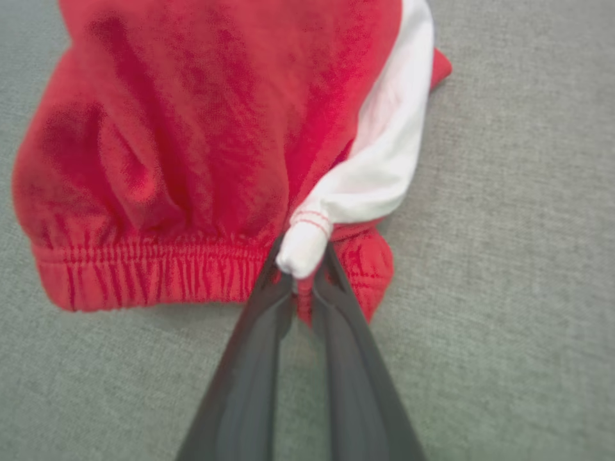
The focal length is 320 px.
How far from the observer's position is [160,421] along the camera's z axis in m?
0.099

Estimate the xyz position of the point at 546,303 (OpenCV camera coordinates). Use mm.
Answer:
(75, 23, 97)

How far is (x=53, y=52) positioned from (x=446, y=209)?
25.3 cm

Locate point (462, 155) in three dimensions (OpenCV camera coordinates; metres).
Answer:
(0.060, -0.029, 0.121)

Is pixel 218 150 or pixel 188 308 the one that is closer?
pixel 218 150

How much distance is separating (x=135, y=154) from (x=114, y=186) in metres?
0.010

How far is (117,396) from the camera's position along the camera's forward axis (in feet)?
0.341

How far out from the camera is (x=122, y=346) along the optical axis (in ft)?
0.360

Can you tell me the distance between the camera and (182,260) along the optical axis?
0.097 meters

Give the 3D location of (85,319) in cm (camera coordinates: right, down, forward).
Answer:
(-8.3, 3.4, 11.5)

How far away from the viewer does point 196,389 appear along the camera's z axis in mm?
101

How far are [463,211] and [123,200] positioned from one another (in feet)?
0.361

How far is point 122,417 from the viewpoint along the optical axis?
0.102m

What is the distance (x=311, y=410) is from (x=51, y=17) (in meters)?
0.310

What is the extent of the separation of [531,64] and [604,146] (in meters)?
0.050

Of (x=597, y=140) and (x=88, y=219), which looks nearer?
(x=88, y=219)

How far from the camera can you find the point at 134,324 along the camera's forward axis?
0.366 feet

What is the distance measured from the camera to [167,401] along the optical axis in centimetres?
10.1

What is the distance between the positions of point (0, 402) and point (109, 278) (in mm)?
79

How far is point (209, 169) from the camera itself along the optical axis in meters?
0.092
